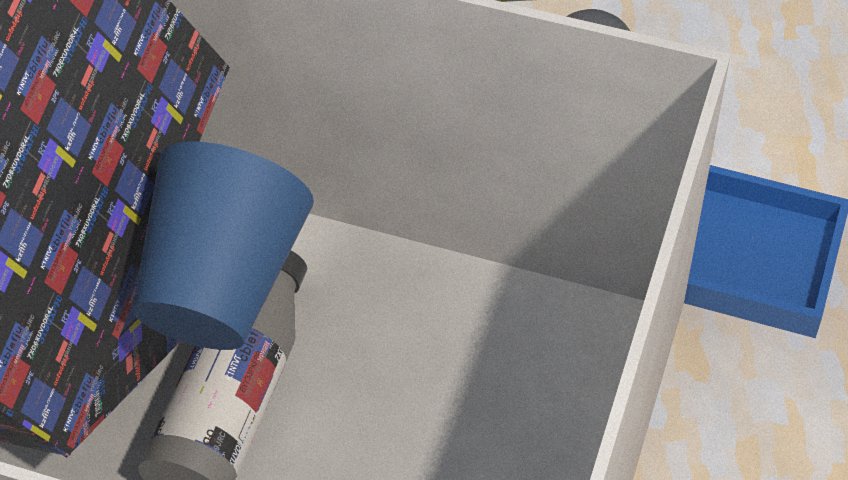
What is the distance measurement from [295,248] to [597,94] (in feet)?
0.786

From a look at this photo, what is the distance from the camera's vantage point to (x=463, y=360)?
96.1 cm

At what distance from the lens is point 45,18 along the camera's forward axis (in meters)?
0.752

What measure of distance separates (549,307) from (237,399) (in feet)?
0.631

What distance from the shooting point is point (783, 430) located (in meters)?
0.935

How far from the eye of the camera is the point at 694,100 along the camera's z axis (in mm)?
827

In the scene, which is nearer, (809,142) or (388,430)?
(388,430)

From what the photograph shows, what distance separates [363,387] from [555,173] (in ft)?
0.531

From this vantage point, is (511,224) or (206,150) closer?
(206,150)

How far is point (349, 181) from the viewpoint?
0.979 m

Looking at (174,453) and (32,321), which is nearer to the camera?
(32,321)

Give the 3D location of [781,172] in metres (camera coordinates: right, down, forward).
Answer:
(0.215, -0.041, 1.033)

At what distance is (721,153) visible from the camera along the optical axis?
1042 mm

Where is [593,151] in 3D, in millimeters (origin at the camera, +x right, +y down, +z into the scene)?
(87, -46, 884)

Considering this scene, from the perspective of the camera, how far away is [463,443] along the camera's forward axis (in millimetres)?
932

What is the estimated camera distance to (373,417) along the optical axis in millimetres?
942

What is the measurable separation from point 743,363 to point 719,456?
0.199ft
